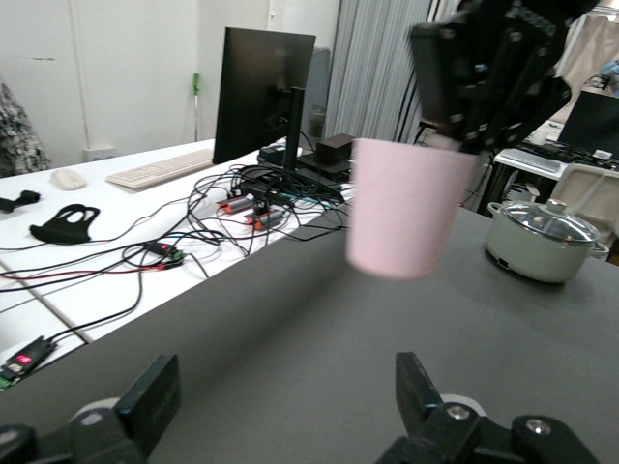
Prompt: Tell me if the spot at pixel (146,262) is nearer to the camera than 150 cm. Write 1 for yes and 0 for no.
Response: 1

